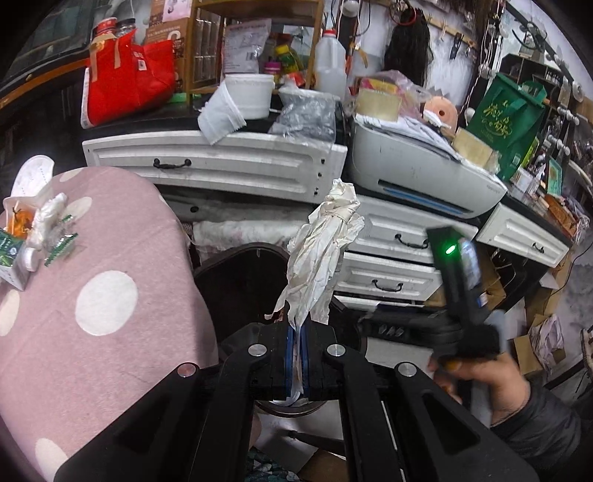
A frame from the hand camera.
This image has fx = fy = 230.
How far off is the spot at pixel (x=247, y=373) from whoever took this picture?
~68 mm
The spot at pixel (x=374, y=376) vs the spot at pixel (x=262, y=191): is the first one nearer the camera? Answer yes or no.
Yes
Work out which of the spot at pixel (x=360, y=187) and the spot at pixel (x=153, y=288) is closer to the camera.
The spot at pixel (x=153, y=288)
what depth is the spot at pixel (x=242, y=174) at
~477 mm
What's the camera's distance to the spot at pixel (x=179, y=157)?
~443 mm
